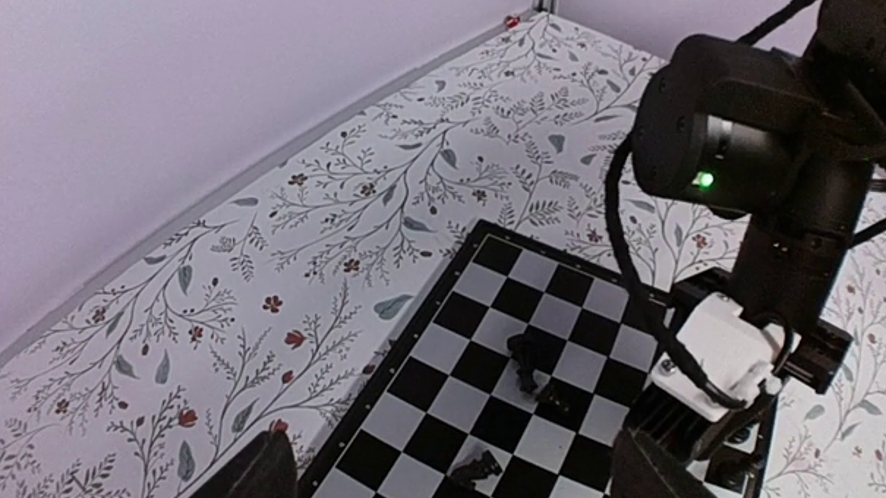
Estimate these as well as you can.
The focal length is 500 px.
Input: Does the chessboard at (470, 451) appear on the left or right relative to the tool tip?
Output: Looks like right.
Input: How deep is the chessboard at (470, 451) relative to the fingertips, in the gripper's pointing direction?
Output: 5.3 in.
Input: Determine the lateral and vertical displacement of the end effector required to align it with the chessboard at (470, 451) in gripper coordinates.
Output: Move 0.5 in to the right and 7.0 in down.
